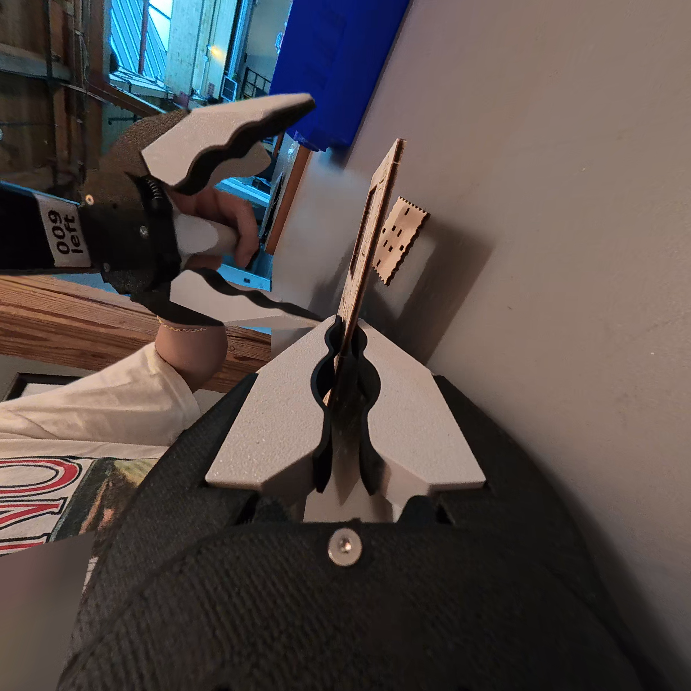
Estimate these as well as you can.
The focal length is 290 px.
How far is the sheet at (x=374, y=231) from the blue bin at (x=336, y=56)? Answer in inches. Approx. 12.7 in.
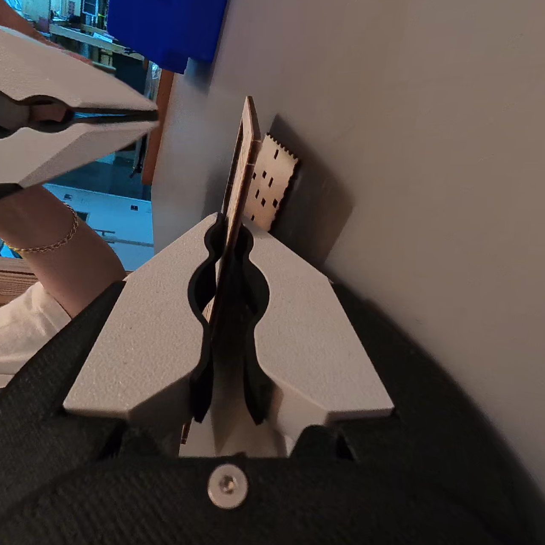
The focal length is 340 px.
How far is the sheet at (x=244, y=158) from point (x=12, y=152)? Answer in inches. Approx. 3.8 in.
